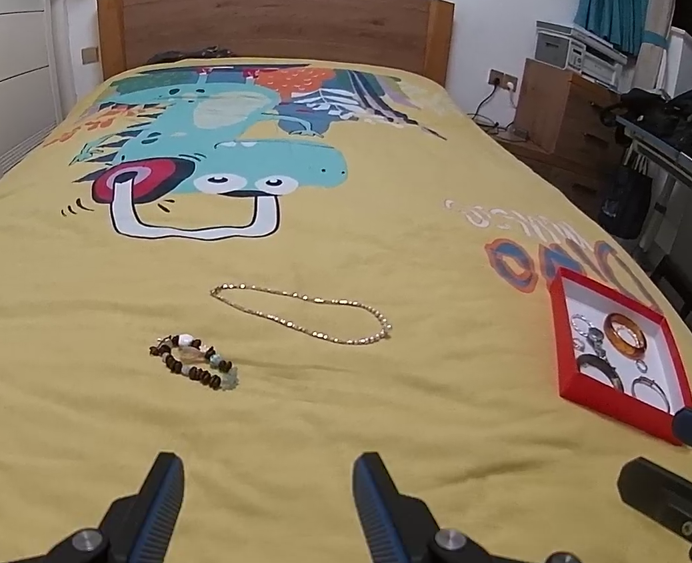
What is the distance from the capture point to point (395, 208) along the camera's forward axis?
0.619 metres

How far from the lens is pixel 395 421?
32.1 cm

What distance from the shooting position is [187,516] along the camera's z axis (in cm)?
23.1

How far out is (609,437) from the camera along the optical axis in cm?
33.5

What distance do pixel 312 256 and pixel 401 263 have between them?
4.23 inches

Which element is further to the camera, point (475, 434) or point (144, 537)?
point (475, 434)

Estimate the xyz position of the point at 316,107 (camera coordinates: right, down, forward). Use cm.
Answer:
(-6.9, -53.4, 116.9)

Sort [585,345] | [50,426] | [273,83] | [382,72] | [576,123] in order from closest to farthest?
[50,426], [585,345], [273,83], [382,72], [576,123]

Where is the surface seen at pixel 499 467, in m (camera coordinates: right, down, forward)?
(0.131, 0.143, 0.294)

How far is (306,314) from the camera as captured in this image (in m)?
0.402

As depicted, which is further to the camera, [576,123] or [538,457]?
[576,123]

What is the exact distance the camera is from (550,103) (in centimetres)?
166.3

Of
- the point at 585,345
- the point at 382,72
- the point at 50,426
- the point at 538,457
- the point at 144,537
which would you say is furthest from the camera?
the point at 382,72

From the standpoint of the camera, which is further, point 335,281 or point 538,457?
point 335,281

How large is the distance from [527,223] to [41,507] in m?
0.771

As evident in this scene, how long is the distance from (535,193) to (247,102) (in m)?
0.839

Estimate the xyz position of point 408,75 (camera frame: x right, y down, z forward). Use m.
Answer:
(0.287, -0.856, 1.533)

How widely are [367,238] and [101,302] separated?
1.080 ft

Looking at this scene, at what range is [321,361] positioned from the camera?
0.360m

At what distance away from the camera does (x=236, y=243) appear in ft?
1.602

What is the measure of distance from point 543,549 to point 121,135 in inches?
42.43

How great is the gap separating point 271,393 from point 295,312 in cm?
9.9

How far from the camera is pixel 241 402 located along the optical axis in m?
0.315
